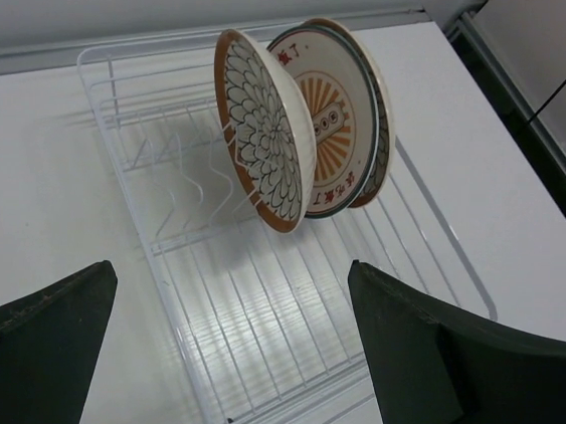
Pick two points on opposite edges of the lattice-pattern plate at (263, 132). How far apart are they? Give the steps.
Actual size ≈ 18.7 cm
Opposite edges: (235, 29), (300, 224)
Apparent size = √((300 − 235)² + (224 − 29)²) = 206 px
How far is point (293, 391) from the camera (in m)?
0.42
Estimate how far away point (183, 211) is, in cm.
46.9
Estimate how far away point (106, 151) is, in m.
0.47
